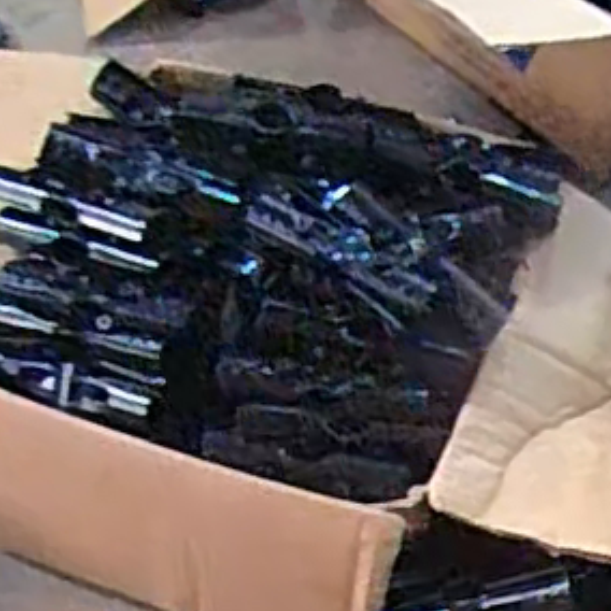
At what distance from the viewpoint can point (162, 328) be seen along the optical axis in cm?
77.7

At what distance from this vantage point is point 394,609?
0.755m

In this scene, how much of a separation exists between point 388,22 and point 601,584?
0.586 meters

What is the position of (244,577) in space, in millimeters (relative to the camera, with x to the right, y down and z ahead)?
(-40, 176, 780)

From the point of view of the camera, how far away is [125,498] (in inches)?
31.17

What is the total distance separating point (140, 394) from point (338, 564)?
16.5 cm

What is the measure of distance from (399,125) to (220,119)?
0.402 feet

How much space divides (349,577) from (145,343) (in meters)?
0.196

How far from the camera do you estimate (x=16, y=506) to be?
2.845 feet

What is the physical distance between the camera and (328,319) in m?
0.758

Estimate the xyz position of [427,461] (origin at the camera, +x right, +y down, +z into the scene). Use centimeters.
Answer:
(7.5, 9.6, 74.5)

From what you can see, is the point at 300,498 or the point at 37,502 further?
the point at 37,502

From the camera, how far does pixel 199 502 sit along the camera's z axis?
2.510 feet

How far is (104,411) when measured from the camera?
78.2cm

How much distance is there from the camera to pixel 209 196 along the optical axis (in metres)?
0.804

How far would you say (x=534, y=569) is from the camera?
28.37 inches

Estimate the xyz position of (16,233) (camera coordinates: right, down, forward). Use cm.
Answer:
(-19.3, -4.7, 83.6)

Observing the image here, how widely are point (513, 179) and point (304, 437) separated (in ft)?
0.761

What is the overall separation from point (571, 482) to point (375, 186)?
0.749 feet

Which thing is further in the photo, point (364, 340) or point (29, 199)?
point (29, 199)

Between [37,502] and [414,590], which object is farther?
[37,502]
